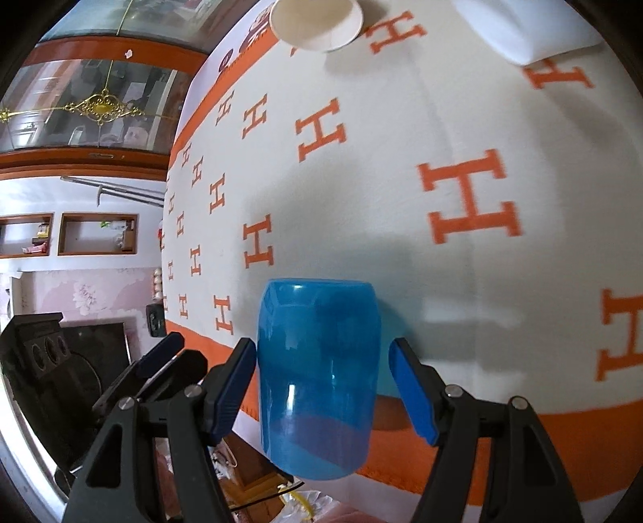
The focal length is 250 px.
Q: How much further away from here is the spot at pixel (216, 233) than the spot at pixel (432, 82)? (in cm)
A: 17.7 cm
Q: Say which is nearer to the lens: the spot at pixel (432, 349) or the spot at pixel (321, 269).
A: The spot at pixel (432, 349)
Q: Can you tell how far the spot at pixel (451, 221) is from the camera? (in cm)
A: 10.7 cm
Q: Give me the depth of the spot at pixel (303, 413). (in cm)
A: 9.8 cm
